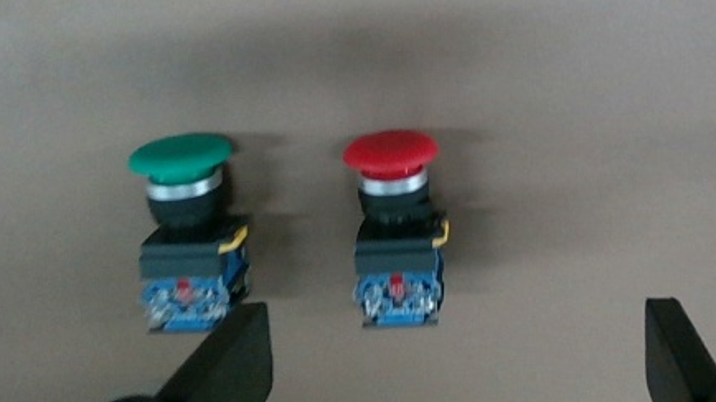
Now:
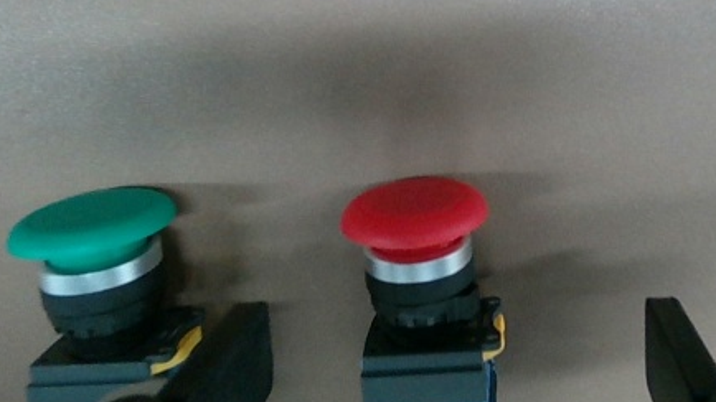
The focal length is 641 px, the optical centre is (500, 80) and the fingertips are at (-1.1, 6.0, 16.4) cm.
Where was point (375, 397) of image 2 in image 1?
[363, 268]
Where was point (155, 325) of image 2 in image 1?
[218, 223]
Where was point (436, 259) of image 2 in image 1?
[403, 180]
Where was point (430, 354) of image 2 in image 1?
[399, 240]
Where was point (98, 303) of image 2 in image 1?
[184, 206]
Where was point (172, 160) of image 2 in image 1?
[226, 116]
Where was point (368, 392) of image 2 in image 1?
[359, 265]
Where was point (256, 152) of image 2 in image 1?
[284, 111]
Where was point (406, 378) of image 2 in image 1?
[384, 255]
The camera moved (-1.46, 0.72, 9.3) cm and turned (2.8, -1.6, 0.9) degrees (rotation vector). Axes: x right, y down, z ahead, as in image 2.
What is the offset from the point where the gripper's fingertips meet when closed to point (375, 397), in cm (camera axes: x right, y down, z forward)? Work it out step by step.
Match in image 1: (363, 268)
Lens distortion: small
Without the rotation = (363, 268) rotated by (-2.8, 1.6, -0.9) degrees = (383, 303)
Disparity in y = 303 - 397 = -94 px
Pixels from centre = 303 - 80 = 223 px
Depth = (focal length × move down - pixels from centre × move ahead) / disparity = (641 × 0.72 - 223 × 9.3) / (-94) = (461.52 - 2073.9) / (-94) = -1612.38 / (-94) = 17.2 cm
Right of the camera ≈ -3.4 cm
Down from the camera ≈ 8.7 cm
Offset = (right, down, depth) - fingertips = (-3.4, 8.7, 17.2) - (-1.1, 6.0, 16.4) = (-2.3, 2.7, 0.8) cm
Is that point where the fingertips would close? no
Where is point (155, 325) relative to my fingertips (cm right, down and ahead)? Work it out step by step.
Match in image 1: (218, 223)
Lens distortion: small
Without the rotation = (218, 223) rotated by (-2.8, 1.6, -0.9) degrees = (238, 259)
Disparity in x = 238 - 155 = 83 px
Pixels from centre = 238 - 500 = -262 px
Depth = (focal length × move right - pixels from centre × move ahead) / disparity = (641 × (-1.46) - (-262) × 9.3) / 83 = (-935.86 - (-2436.6)) / 83 = 1500.74 / 83 = 18.1 cm
Right of the camera = (x - centre x) × depth / focal length = (155 - 500) × 18.1 / 641 = -9.7 cm
Down from the camera = (y - centre y) × depth / focal length = (325 - 80) × 18.1 / 641 = 6.9 cm
Offset = (right, down, depth) - fingertips = (-9.7, 6.9, 18.1) - (-1.1, 6.0, 16.4) = (-8.6, 0.9, 1.7) cm
Is that point where the fingertips would close? no
